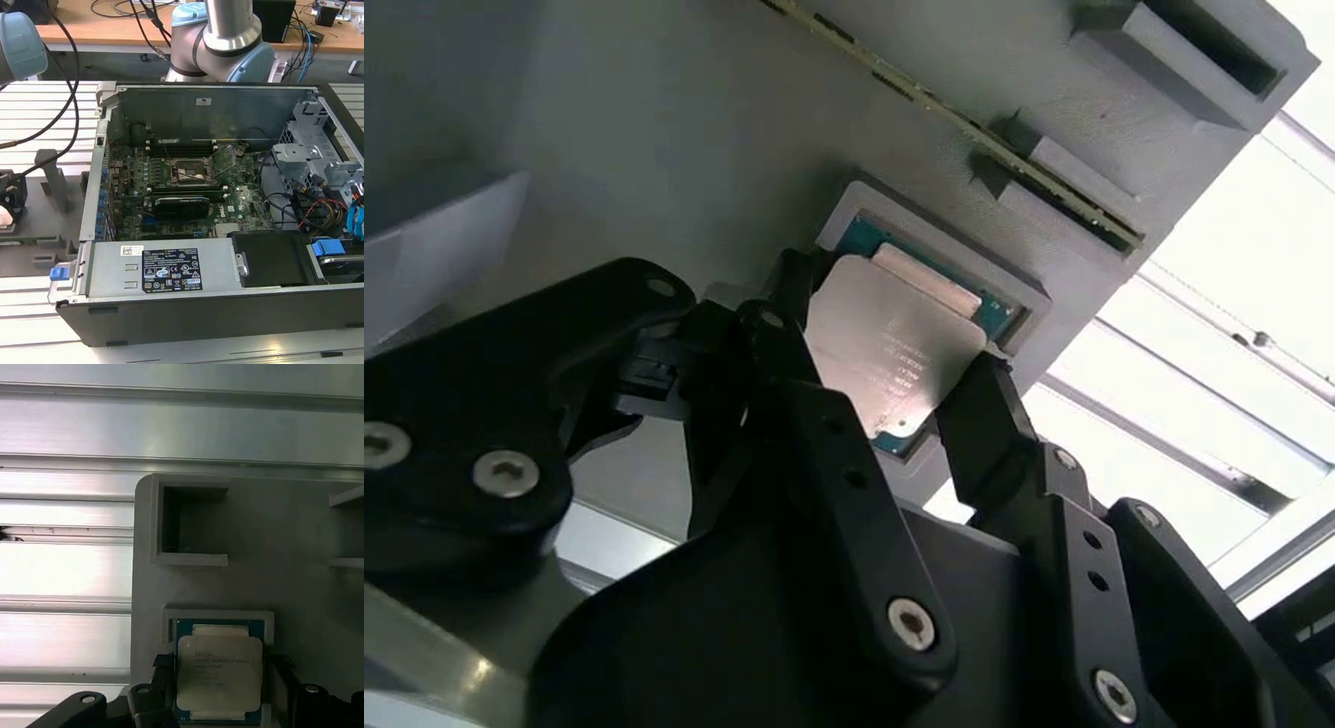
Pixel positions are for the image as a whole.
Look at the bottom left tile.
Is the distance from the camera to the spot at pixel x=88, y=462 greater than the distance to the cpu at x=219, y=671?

yep

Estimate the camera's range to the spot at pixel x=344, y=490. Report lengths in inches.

6.3 inches

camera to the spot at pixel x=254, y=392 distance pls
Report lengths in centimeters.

17.0 centimeters

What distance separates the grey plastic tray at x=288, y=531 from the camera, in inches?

6.4 inches

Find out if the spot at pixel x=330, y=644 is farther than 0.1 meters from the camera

yep

